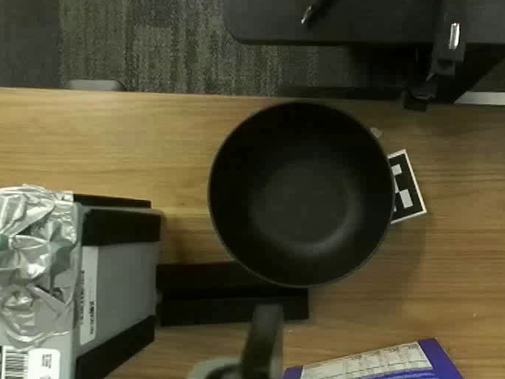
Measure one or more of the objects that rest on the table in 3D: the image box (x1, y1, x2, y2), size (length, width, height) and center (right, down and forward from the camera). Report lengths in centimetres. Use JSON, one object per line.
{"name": "black bowl", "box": [208, 102, 394, 287], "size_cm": [17.0, 16.9, 5.6], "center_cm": [5.0, 0.7, 54.4]}

